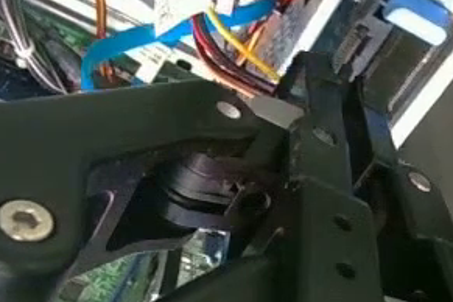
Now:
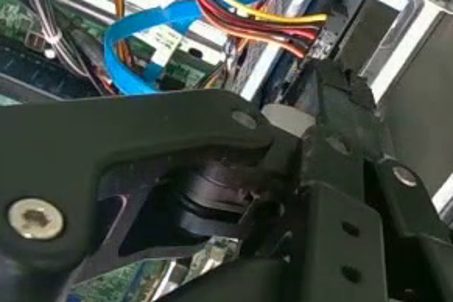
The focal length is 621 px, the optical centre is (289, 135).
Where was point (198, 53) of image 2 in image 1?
[187, 65]
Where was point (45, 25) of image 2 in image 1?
[16, 37]
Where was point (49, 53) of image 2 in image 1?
[20, 63]
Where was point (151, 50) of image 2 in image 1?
[136, 64]
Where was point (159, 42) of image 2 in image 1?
[145, 57]
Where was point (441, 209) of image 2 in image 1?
out of view
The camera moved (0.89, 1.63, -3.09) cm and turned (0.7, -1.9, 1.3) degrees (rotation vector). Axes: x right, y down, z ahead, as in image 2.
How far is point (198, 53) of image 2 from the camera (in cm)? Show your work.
Match in image 1: (187, 65)
Lens distortion: small
Corrected for the turn = (187, 65) rotated by (-0.7, 1.9, -1.3) degrees = (207, 75)
Shift in y = 75 - 53 = 22 px
Pixels from centre = 75 - 135 = -60 px
Depth = (focal length * move down - pixels from centre * move ahead) / shift = (621 * 1.63 - (-60) * (-3.09)) / 22 = (1012.23 - 185.4) / 22 = 826.83 / 22 = 37.6 cm
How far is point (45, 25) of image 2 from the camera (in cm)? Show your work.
Match in image 1: (16, 37)
Lens distortion: small
Corrected for the turn = (16, 37) rotated by (-0.7, 1.9, -1.3) degrees = (39, 52)
Shift in y = 52 - 25 = 27 px
Pixels from centre = 52 - 135 = -83 px
Depth = (focal length * move down - pixels from centre * move ahead) / shift = (621 * 1.63 - (-83) * (-3.09)) / 27 = (1012.23 - 256.47) / 27 = 755.76 / 27 = 28.0 cm
